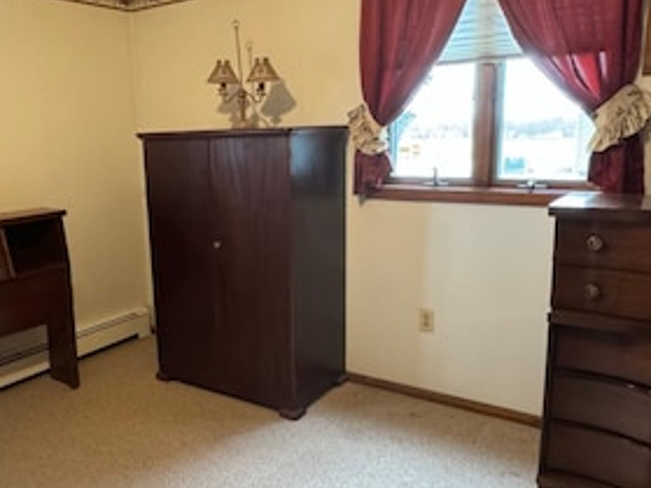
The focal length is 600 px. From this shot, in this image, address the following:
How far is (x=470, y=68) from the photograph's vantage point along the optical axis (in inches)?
107

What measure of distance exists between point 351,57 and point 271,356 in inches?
57.8

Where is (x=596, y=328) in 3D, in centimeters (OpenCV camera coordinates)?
(85, 27, 207)

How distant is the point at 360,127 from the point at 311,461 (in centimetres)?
152

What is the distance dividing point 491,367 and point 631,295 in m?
0.91

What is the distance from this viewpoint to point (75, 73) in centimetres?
326

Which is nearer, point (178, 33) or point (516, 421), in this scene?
point (516, 421)

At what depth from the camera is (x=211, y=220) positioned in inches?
110

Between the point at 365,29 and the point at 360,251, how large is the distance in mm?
1049

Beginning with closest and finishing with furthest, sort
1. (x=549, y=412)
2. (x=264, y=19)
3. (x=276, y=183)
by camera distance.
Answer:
(x=549, y=412), (x=276, y=183), (x=264, y=19)

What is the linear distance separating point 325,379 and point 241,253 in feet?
2.60

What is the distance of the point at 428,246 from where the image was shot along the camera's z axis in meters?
2.87

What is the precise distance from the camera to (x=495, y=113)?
2702mm

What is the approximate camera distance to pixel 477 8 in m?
2.63

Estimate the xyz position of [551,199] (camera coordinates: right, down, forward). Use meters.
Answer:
(0.88, -0.18, 2.57)

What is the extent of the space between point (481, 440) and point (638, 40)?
1.65 metres

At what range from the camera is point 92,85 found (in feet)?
11.0

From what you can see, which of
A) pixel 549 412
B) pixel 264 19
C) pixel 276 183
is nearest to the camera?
pixel 549 412

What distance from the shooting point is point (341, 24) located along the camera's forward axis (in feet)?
9.55

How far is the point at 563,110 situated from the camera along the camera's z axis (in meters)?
2.59

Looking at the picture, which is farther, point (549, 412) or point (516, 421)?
point (516, 421)

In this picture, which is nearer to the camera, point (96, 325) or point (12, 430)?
point (12, 430)

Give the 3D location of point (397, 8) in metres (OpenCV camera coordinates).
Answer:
(0.29, -1.04, 2.71)
